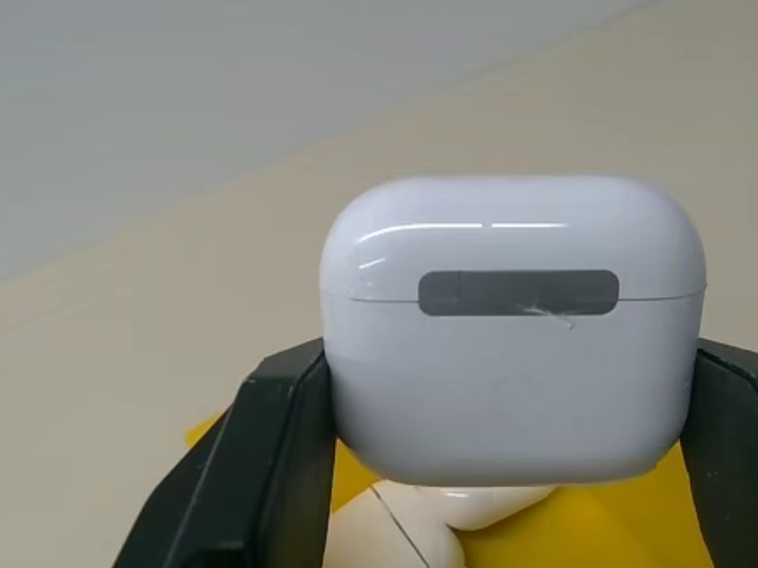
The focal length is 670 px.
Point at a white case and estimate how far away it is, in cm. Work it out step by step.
Location: (513, 315)
Endpoints: (324, 332), (698, 328)
Apparent span = √((698 − 324)² + (332 − 328)²) = 374 px
Physical span ≈ 4.8 cm
Depth = focal length × physical span / apparent span = 670 × 4.8 / 374 = 8.6 cm
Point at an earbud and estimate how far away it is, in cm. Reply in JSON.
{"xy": [393, 560], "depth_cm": 21.9}
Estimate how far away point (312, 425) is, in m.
0.08
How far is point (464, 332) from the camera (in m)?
0.08
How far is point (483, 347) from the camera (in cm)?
8.4
